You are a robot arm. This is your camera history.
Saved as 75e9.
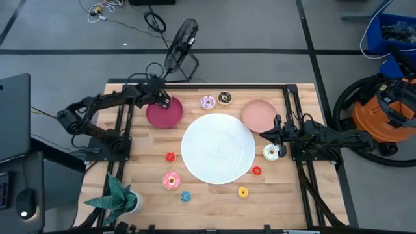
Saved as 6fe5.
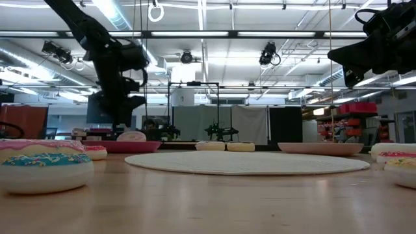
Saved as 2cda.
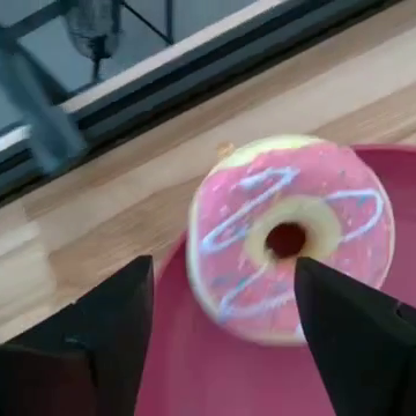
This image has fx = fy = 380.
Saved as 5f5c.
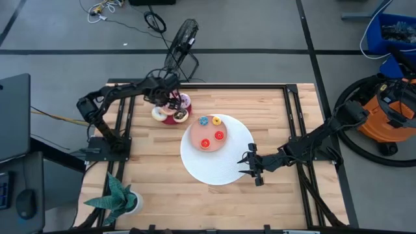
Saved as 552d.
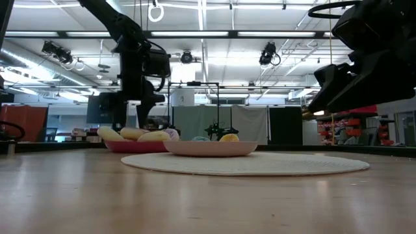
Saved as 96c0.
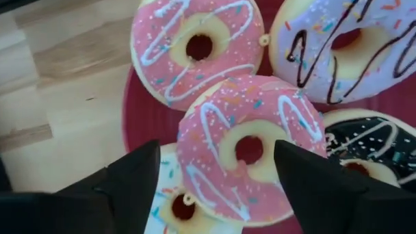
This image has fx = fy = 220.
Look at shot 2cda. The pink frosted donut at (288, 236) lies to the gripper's right.
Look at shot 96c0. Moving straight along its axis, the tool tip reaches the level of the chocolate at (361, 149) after 16 mm.
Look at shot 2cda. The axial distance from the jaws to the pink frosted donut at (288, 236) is 34 mm.
